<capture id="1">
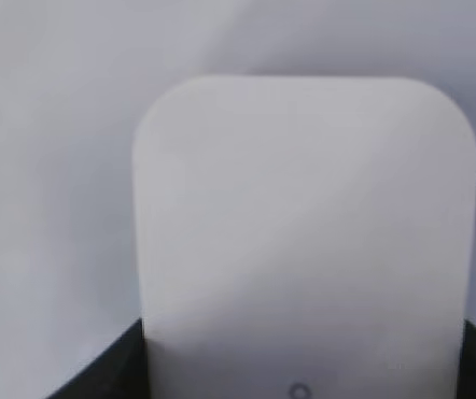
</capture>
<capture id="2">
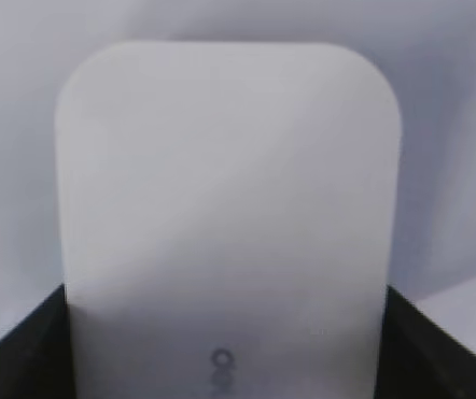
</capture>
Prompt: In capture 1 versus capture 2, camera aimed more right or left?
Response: left

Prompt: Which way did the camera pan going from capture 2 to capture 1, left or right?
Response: left

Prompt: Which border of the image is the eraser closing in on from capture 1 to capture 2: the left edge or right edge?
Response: left edge

